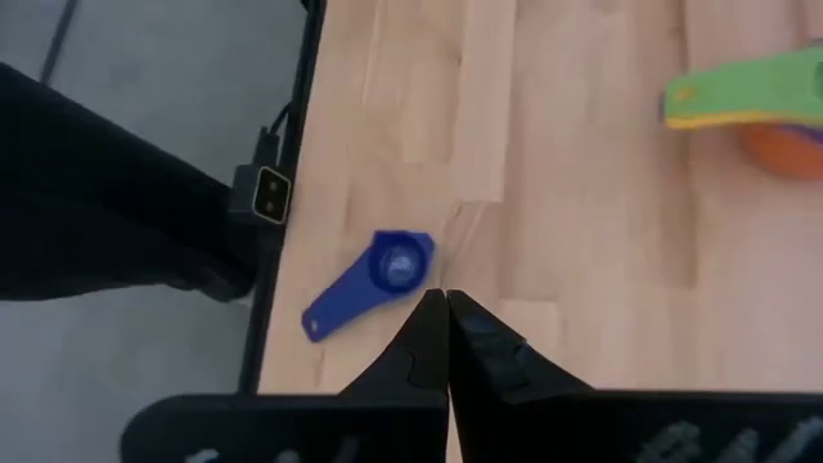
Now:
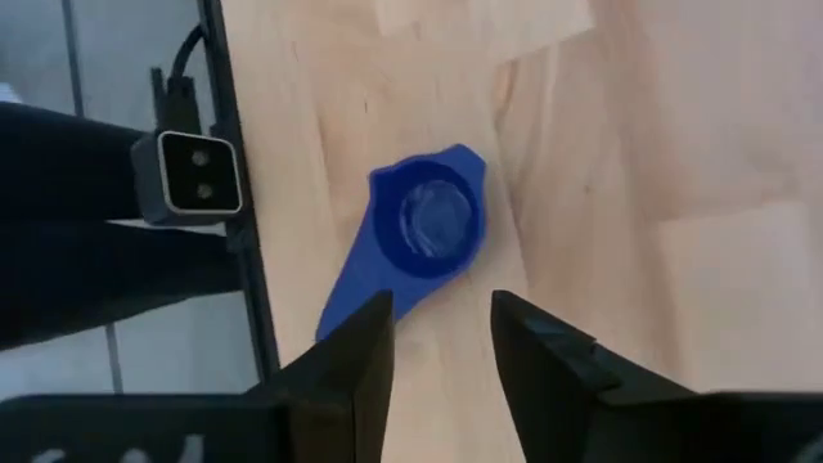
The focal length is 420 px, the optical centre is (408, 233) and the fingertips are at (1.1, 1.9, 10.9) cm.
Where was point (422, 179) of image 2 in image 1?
[402, 243]
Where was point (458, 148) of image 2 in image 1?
[425, 234]
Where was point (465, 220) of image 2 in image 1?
[415, 270]
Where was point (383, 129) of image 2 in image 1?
[387, 210]
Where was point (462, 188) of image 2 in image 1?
[420, 254]
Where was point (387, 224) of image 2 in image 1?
[375, 260]
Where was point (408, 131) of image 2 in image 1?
[399, 216]
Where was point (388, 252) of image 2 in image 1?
[372, 275]
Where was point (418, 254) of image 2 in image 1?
[385, 281]
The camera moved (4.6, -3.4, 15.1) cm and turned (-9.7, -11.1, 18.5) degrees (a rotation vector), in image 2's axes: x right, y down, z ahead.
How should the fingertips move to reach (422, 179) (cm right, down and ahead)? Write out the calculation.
Same point in image 1: (402, 243)
Lens distortion: small
Without the rotation = (402, 243) rotated by (9.7, 11.1, -18.5) degrees = (475, 160)
Parallax in x = 475 - 422 = 53 px
Pixels from centre = 475 - 408 = 67 px
Depth = (focal length * move right - pixels from centre * move ahead) / parallax = (420 * 4.6 - 67 * 15.1) / 53 = (1932 - 1011.7) / 53 = 920.3 / 53 = 17.4 cm
Right of the camera = (x - centre x) * depth / focal length = (422 - 408) * 17.4 / 420 = 0.6 cm
Down from the camera = (y - centre y) * depth / focal length = (179 - 233) * 17.4 / 420 = -2.2 cm
From the fingertips = (right, down, depth) - fingertips = (0.6, -2.2, 17.4) - (1.1, 1.9, 10.9) = (-0.5, -4.1, 6.5) cm
Between the fingers? no
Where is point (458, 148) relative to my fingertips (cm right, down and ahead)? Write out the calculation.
Same point in image 1: (425, 234)
Lens distortion: small
Without the rotation = (425, 234) rotated by (9.7, 11.1, -18.5) degrees = (495, 143)
Parallax in x = 495 - 458 = 37 px
Pixels from centre = 495 - 408 = 87 px
Depth = (focal length * move right - pixels from centre * move ahead) / parallax = (420 * 4.6 - 87 * 15.1) / 37 = (1932 - 1313.7) / 37 = 618.3 / 37 = 16.7 cm
Right of the camera = (x - centre x) * depth / focal length = (458 - 408) * 16.7 / 420 = 2.0 cm
Down from the camera = (y - centre y) * depth / focal length = (148 - 233) * 16.7 / 420 = -3.4 cm
From the fingertips = (right, down, depth) - fingertips = (2.0, -3.4, 16.7) - (1.1, 1.9, 10.9) = (0.9, -5.3, 5.8) cm
Between the fingers? no
